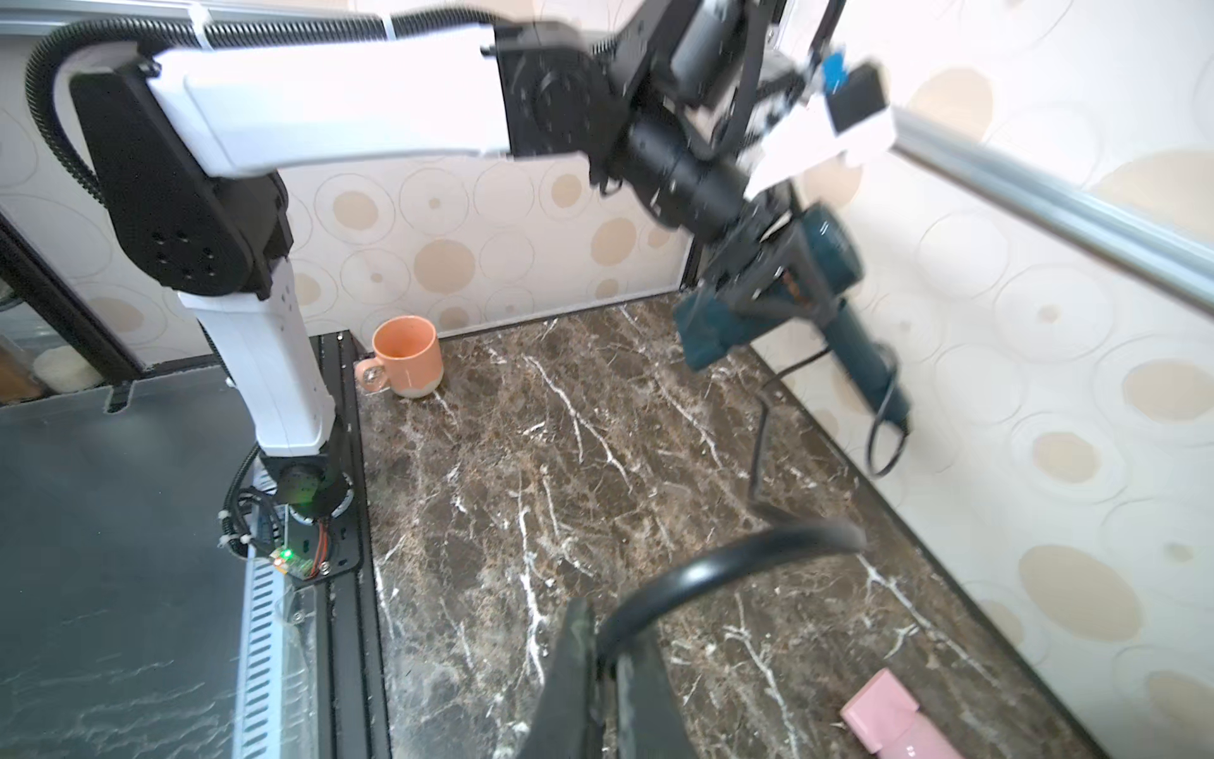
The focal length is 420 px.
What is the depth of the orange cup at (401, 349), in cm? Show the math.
Physical size: about 11.4 cm
Opposite edges: (395, 392), (407, 315)
Apparent size = sqrt((407 - 395)^2 + (392 - 315)^2) = 78 px
Distance from the camera = focal length * physical size / apparent size = 420 * 11.4 / 78 = 61.4 cm
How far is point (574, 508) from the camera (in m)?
0.597
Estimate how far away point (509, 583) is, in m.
0.523
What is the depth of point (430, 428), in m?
0.650
